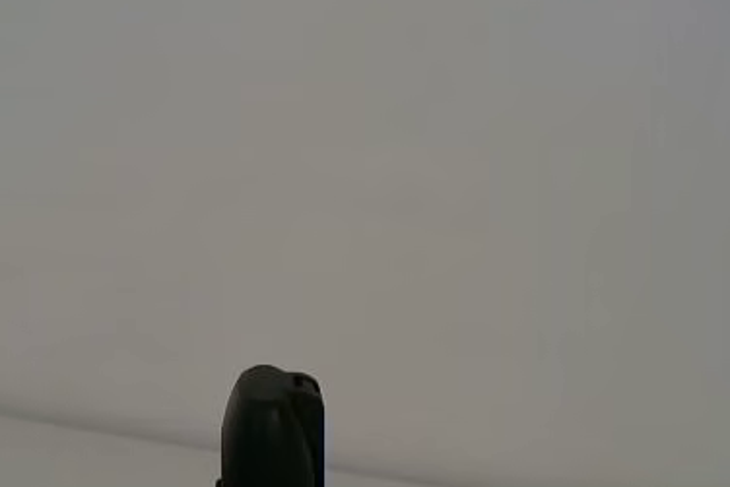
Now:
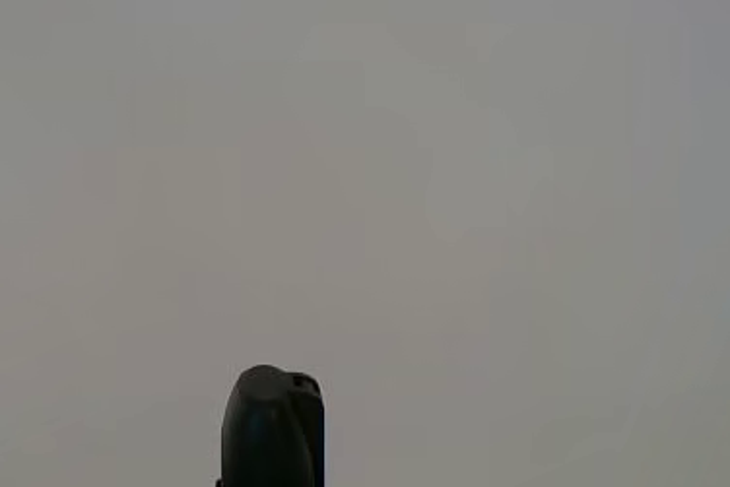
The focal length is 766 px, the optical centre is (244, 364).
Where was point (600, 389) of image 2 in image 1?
[489, 28]
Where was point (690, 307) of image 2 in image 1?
out of view
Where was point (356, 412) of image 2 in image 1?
[211, 49]
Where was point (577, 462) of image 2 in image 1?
[451, 118]
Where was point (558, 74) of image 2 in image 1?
out of view
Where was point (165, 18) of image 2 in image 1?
out of view
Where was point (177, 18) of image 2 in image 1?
out of view
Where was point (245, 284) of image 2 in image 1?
out of view
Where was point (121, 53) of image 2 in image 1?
out of view
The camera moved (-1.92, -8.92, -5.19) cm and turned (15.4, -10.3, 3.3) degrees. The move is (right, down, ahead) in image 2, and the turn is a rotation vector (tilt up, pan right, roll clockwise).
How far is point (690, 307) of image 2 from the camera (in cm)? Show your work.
In image 1: out of view, so can't triangulate
Depth by eye ≈ 41.4 cm
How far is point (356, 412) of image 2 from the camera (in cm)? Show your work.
In image 1: (211, 49)
Lens distortion: small
With the camera's turn undone = (211, 49) rotated by (-15.4, 10.3, -3.3) degrees = (336, 268)
Shift in y = 268 - 412 = -144 px
Pixels from centre = 268 - 364 = -96 px
Depth = (focal length · move down - pixels from centre · move ahead) / shift = (766 · (-8.92) - (-96) · (-5.19)) / (-144) = (-6832.72 - 498.24) / (-144) = -7330.96 / (-144) = 50.9 cm
